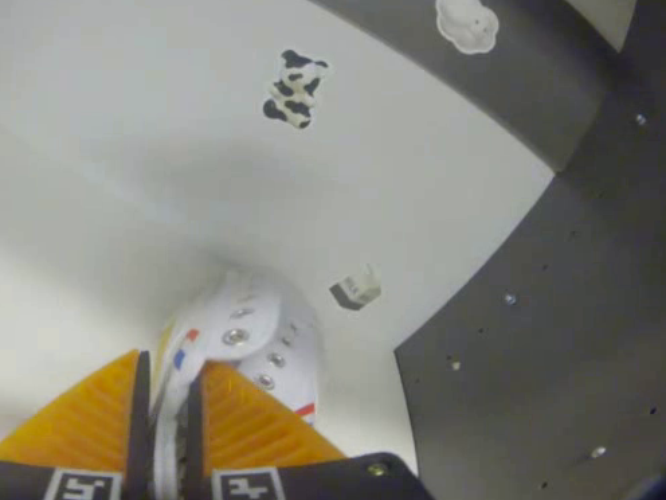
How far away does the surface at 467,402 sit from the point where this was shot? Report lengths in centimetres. 26.9 centimeters
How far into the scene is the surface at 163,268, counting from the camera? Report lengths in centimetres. 27.5 centimeters
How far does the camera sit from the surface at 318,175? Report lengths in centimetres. 30.9 centimeters
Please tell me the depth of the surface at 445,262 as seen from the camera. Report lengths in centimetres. 36.1 centimeters
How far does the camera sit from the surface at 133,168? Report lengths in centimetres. 28.3 centimeters
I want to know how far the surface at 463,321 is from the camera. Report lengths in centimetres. 32.9 centimeters
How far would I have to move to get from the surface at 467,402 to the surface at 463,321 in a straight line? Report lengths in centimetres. 7.9 centimeters
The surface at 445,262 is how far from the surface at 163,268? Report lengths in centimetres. 22.8 centimeters
